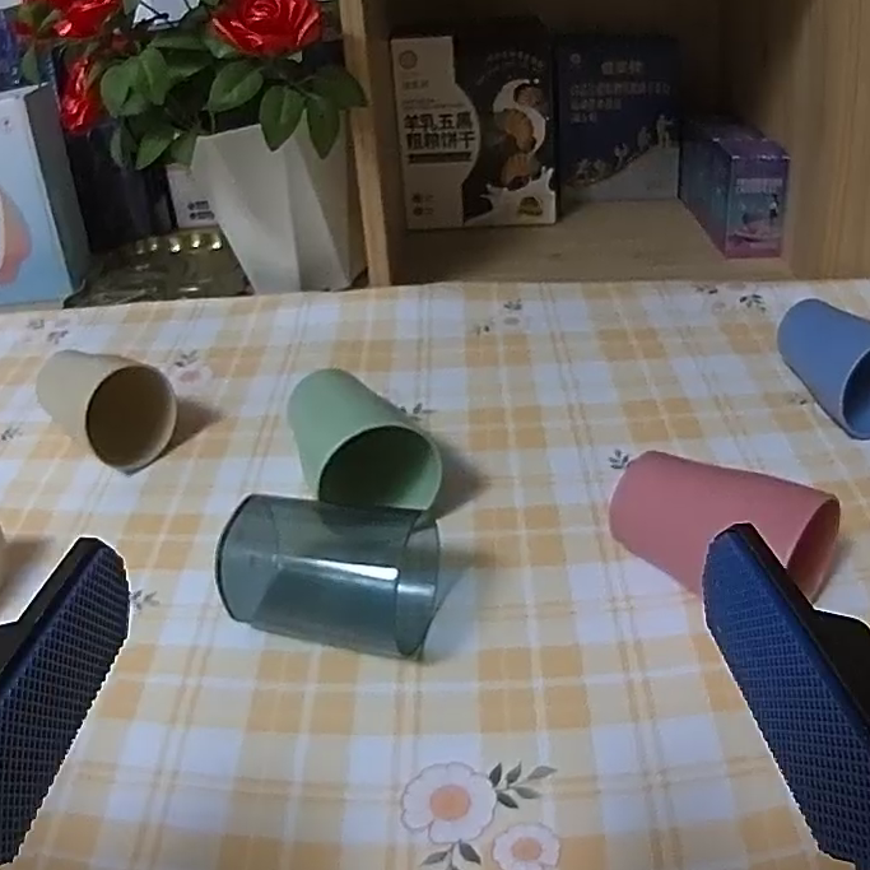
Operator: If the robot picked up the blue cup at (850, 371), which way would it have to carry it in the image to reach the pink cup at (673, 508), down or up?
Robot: down
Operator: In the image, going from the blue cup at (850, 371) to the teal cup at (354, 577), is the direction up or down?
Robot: down
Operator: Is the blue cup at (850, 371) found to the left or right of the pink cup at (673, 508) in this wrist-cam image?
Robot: right
